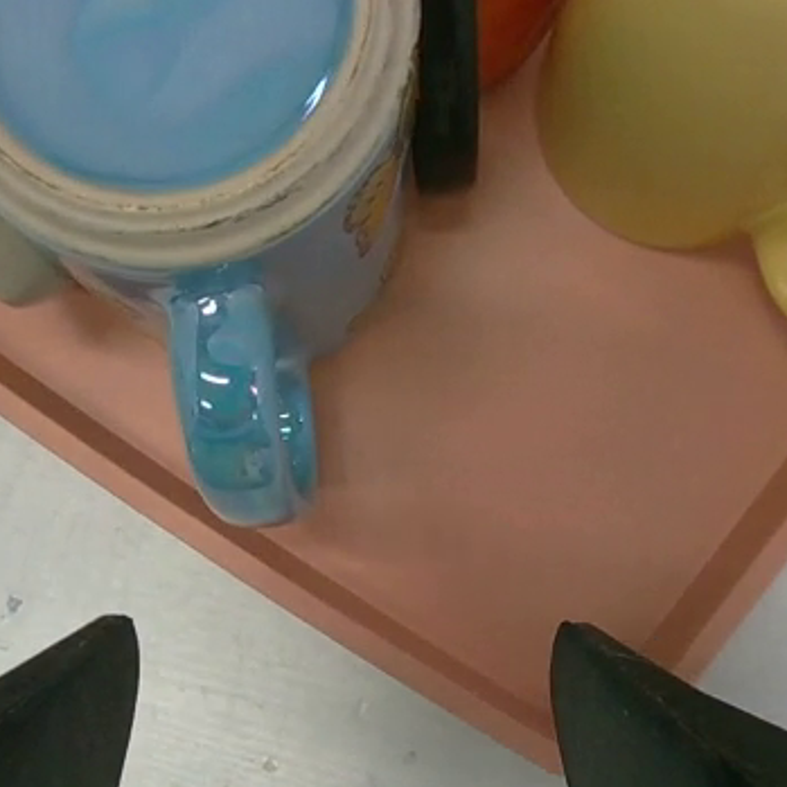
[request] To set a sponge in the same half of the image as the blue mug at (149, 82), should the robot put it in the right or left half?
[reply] Left
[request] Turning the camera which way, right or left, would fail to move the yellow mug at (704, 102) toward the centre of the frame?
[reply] Left
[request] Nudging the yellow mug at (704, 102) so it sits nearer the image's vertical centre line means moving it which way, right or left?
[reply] Left
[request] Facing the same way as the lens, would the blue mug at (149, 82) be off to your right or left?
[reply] Left
